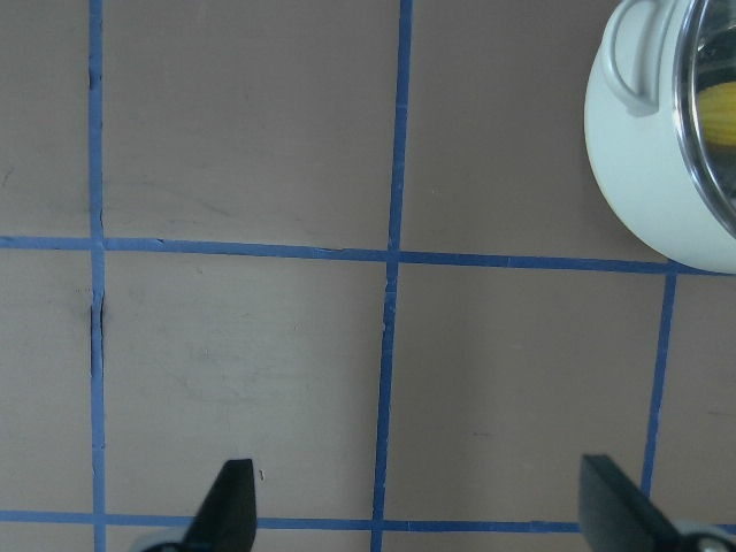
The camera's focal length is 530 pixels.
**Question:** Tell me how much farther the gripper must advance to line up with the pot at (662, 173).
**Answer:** Approx. 18.0 cm.

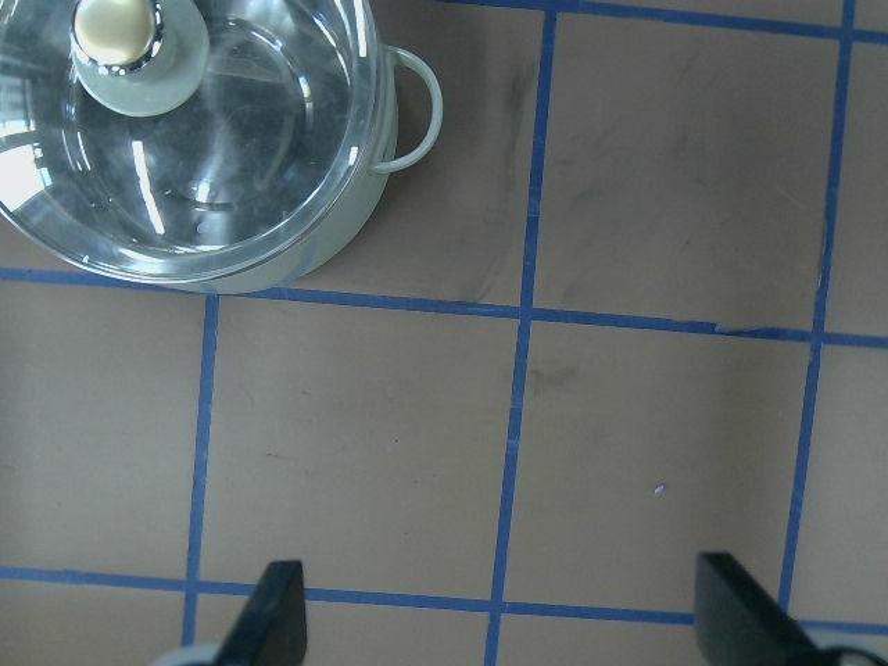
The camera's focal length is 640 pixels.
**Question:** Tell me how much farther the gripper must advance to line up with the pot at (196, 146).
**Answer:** Approx. 24.3 cm.

